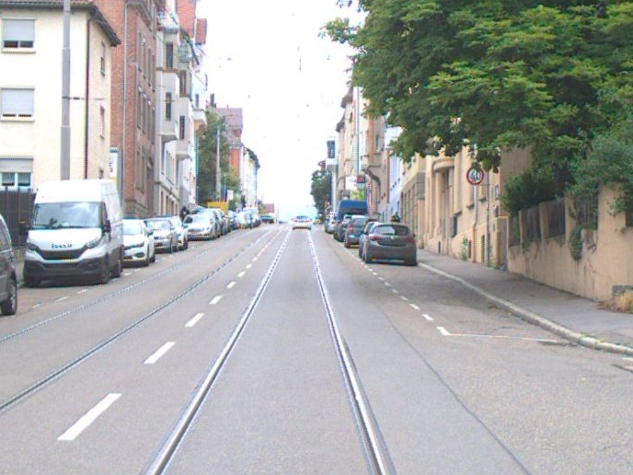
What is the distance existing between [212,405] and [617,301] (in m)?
15.7

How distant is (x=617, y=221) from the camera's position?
2854 centimetres

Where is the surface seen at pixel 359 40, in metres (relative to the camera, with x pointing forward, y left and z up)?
(38.39, -1.12, 4.87)

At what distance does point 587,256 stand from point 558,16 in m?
4.83

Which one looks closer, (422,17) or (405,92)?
(422,17)

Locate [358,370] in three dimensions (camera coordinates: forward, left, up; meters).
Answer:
(15.94, -0.45, -1.36)

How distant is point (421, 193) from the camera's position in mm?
72608

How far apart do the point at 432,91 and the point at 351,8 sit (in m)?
5.33

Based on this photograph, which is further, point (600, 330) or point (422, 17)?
point (422, 17)

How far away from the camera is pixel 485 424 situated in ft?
38.9

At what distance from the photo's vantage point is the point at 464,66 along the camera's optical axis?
34.2m

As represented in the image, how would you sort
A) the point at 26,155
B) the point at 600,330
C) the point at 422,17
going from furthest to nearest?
the point at 26,155 → the point at 422,17 → the point at 600,330

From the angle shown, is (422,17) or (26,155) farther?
(26,155)

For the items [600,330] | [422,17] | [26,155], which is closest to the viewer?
[600,330]

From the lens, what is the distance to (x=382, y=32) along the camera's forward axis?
3358 cm

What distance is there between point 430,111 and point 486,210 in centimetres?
1482

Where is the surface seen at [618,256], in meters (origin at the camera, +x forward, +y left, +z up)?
(28.54, -5.84, -0.34)

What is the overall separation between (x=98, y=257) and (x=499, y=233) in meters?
12.6

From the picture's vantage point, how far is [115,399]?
1341 centimetres

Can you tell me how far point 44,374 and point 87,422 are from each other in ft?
12.7

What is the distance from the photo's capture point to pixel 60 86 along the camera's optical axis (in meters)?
63.2

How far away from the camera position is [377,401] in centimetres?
1346

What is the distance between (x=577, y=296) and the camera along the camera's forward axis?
99.5 ft
